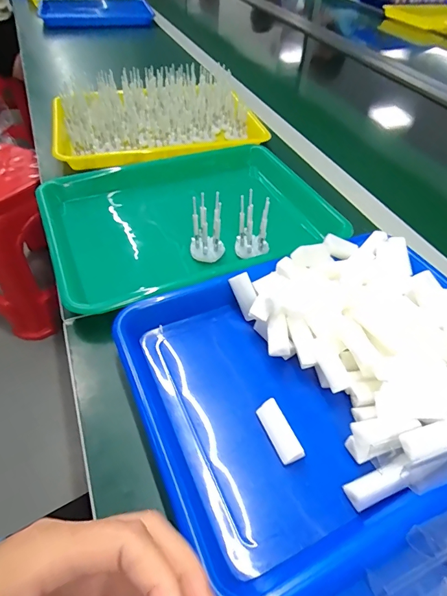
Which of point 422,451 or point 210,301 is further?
point 210,301

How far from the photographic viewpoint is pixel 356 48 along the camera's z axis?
69.30 inches

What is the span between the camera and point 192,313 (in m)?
0.378

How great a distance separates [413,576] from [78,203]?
0.510 m

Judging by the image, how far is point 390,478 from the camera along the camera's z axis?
0.860ft

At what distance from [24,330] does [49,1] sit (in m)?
0.928

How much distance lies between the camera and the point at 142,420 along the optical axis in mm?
307

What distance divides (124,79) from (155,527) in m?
0.660

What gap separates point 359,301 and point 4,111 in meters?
1.852

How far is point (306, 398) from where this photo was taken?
32.6 cm

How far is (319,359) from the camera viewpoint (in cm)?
31.8

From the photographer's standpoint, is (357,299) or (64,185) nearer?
(357,299)

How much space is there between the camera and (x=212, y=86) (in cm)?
65.5

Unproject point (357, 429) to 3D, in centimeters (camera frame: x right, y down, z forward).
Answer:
(9.8, 9.7, 27.8)

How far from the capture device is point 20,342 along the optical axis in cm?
117.4

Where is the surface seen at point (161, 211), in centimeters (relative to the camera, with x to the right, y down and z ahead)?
(-9.5, -13.2, 57.8)

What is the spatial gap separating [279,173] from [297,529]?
0.497 meters

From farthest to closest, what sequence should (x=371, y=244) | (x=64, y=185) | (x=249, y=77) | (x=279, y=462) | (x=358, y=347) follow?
(x=249, y=77), (x=64, y=185), (x=371, y=244), (x=358, y=347), (x=279, y=462)

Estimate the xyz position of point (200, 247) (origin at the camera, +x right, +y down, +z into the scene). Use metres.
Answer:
(-0.026, -0.057, 0.428)

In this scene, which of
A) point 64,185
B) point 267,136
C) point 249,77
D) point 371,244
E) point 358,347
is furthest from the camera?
point 249,77

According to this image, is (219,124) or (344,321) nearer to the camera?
(344,321)

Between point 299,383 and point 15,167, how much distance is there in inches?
38.74

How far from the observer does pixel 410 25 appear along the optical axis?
1.228 m
